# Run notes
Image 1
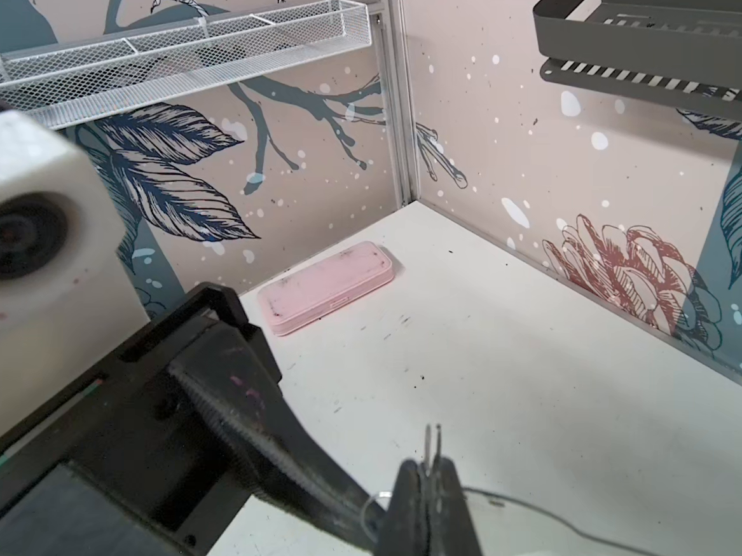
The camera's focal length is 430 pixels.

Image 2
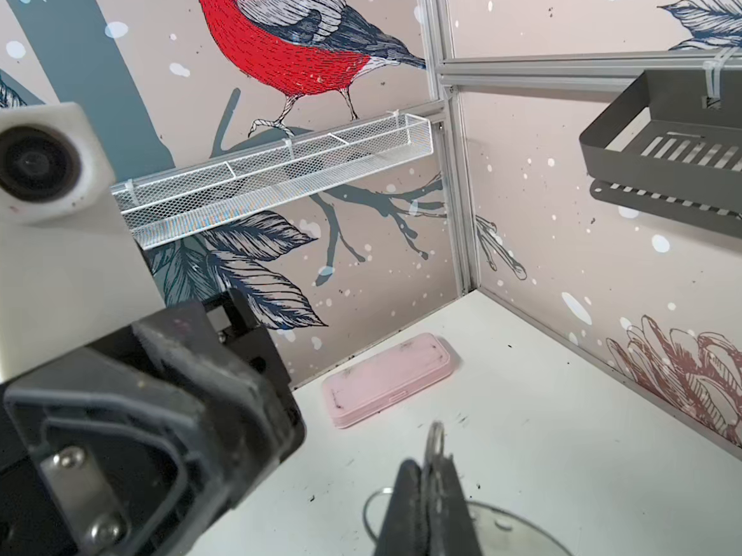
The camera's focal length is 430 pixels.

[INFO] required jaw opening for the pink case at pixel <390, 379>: 9 cm
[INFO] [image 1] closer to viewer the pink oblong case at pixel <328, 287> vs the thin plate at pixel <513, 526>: the thin plate
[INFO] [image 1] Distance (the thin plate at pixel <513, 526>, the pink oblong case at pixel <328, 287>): 39 cm
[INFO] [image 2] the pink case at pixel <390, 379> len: 21 cm
